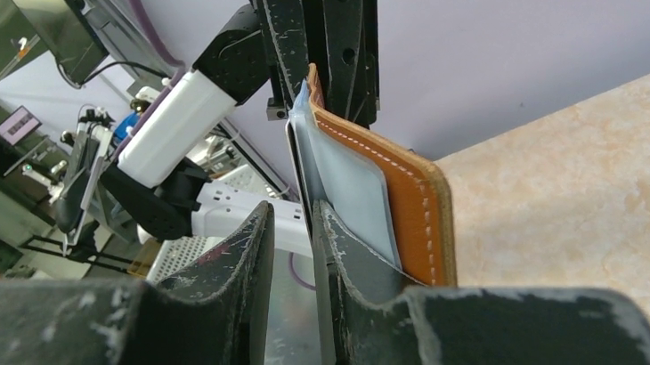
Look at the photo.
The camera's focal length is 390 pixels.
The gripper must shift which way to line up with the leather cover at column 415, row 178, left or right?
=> Right.
